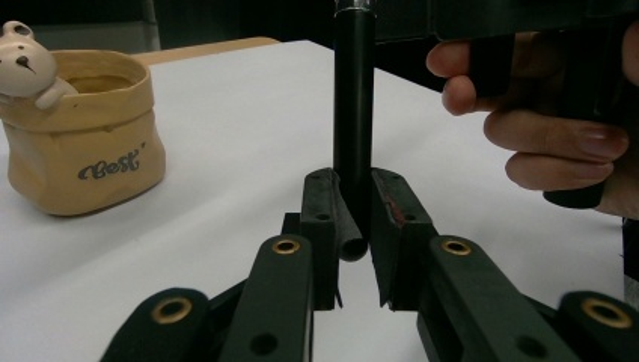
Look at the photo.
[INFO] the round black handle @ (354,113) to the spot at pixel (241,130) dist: 0.24 m
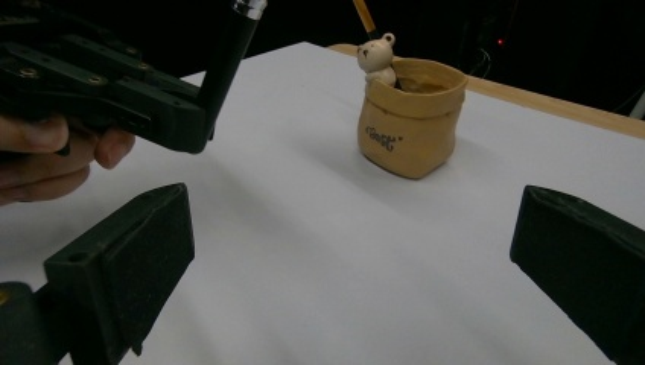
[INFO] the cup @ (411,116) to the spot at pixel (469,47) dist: 1.63 m
